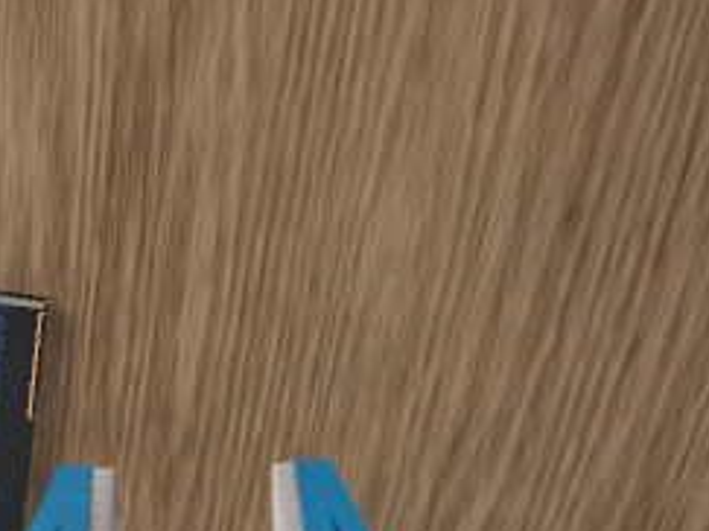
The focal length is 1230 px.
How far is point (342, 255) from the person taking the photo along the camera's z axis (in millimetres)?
444

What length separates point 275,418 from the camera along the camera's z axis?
47.6 cm

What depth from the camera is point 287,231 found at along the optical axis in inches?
17.20

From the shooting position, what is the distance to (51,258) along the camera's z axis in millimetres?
433

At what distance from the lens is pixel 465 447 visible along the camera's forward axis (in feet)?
1.611

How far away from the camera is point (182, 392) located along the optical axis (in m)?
0.467

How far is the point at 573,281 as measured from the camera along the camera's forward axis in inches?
18.02

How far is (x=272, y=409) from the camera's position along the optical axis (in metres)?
0.474

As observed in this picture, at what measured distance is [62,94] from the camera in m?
0.403
